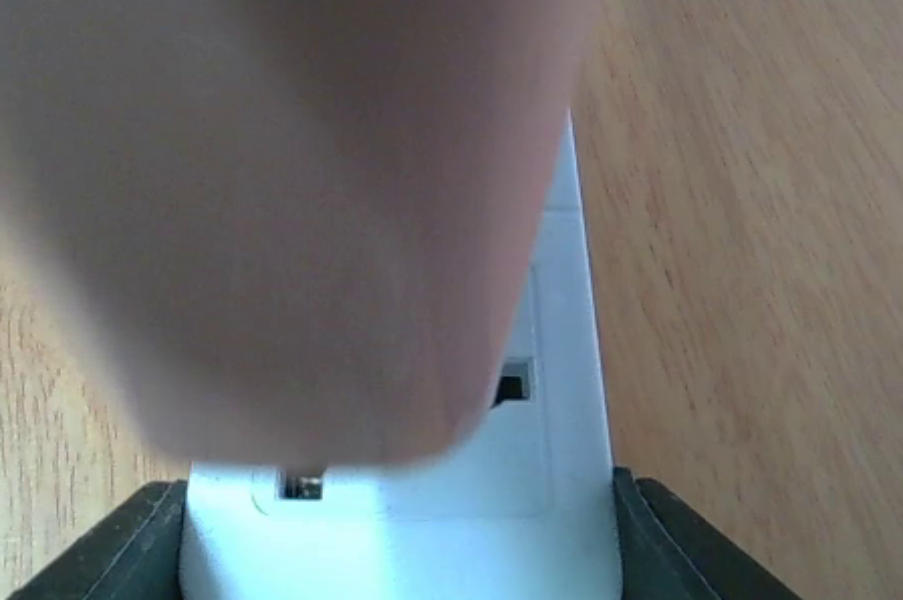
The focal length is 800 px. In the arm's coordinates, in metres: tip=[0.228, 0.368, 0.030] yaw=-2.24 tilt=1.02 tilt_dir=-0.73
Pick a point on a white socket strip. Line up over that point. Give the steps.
White socket strip: at (400, 564)
Spot straight below the gripper: (398, 526)
Offset right in the picture ~ 0.000 m
Offset up in the picture ~ -0.006 m
Picture right, in the arm's axes = (cos(yaw), sin(yaw)) = (cos(-2.24), sin(-2.24)) = (-0.620, -0.784)
Picture up, in the arm's axes = (-sin(yaw), cos(yaw)) = (0.784, -0.620)
Move = offset right * picture right + offset up * picture up = 0.000 * (-0.620, -0.784) + (-0.006) * (0.784, -0.620) = (-0.005, 0.004) m
Target = tip + move = (0.228, 0.368) + (-0.005, 0.004) = (0.223, 0.372) m
Length of the move = sqrt((-0.005)**2 + 0.004**2) = 0.006 m
Lined up before moving (within 0.02 m)? 0.006 < 0.02, so yes
